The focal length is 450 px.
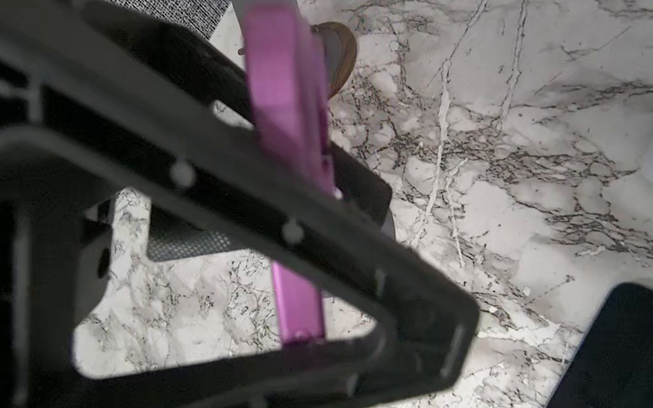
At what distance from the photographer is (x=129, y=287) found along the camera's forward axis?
0.509 meters

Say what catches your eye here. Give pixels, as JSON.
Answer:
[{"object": "purple phone", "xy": [282, 67]}]

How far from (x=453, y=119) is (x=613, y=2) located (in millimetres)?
128

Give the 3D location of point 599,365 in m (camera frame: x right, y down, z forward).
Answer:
(0.150, 0.084, 0.242)

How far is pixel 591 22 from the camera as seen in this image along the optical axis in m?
0.330

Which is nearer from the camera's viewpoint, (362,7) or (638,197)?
(638,197)

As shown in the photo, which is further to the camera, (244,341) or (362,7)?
(362,7)

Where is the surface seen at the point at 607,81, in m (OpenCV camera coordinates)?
(0.187, -0.076, 0.309)

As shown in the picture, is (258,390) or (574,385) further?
(574,385)

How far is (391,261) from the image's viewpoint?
0.215 ft

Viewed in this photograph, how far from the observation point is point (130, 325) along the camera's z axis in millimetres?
484

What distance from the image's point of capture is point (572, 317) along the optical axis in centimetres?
26.6

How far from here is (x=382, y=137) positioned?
0.394 metres

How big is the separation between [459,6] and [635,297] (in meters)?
0.265

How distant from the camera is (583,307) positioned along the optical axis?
0.870 ft

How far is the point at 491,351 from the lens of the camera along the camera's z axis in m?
0.281

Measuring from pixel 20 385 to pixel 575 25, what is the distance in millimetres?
382

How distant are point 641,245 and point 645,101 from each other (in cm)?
9.0
